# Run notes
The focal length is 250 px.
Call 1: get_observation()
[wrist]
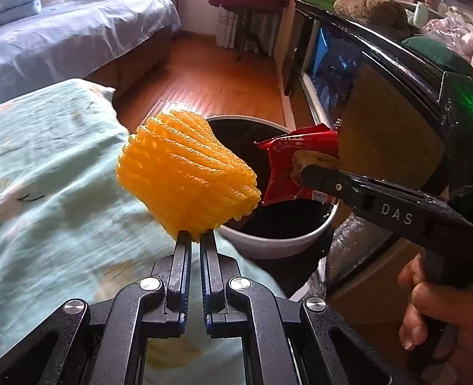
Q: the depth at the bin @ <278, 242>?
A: 0.206 m
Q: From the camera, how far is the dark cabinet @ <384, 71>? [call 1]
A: 0.364 m
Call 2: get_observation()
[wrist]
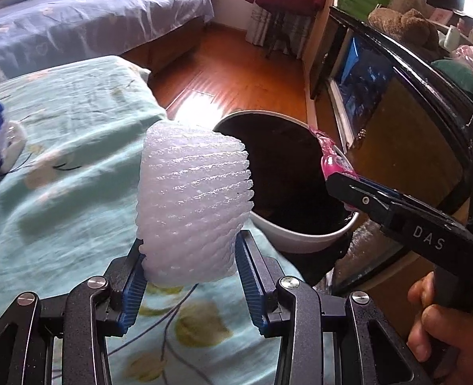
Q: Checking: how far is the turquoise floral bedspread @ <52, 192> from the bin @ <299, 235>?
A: 0.209 m
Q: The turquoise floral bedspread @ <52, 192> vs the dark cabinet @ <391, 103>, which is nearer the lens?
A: the turquoise floral bedspread
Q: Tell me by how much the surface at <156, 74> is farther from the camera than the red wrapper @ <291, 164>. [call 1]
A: 1.218 m
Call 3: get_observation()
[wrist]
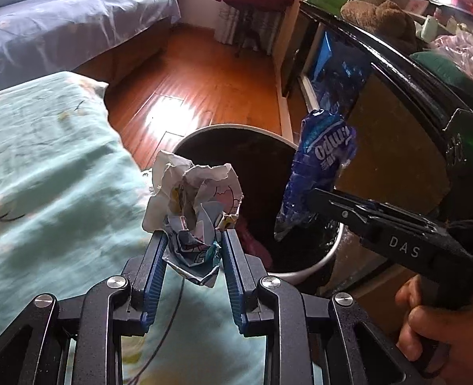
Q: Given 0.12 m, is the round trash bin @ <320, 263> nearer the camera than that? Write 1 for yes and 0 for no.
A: 0
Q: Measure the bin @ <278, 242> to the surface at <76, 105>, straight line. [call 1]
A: 0.287 m
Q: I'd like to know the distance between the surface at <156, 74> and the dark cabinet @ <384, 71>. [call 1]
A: 1.418 m
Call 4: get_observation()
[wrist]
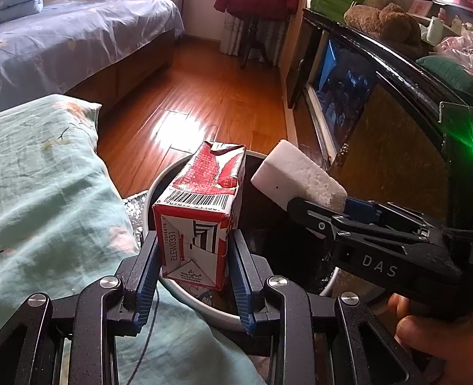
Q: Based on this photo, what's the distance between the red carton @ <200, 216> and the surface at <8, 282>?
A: 0.149 m
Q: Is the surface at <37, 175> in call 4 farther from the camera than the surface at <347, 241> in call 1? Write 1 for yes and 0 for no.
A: 0
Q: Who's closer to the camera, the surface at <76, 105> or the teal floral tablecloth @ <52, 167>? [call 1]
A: the teal floral tablecloth @ <52, 167>
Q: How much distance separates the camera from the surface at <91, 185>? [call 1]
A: 0.176 m
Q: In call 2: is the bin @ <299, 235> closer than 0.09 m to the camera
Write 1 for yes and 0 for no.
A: 0
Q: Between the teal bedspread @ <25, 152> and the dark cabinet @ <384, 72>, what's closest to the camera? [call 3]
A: the teal bedspread
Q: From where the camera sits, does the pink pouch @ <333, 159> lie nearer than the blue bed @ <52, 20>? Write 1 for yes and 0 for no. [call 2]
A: 1
